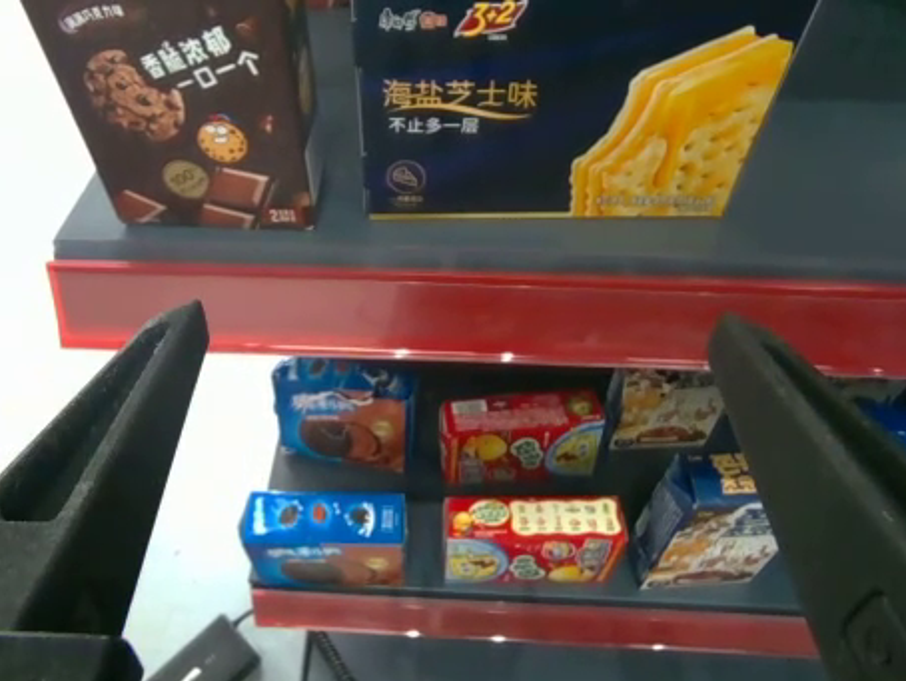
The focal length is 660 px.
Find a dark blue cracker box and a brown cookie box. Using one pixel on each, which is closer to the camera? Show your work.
Dark blue cracker box: pixel (322, 538), depth ~ 53.3 cm
Brown cookie box: pixel (180, 70), depth ~ 23.6 cm
Compare the depths: 23.6 < 53.3
Answer: brown cookie box
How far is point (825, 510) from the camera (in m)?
0.091
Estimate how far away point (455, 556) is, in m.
0.541
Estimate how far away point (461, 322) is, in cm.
28.8
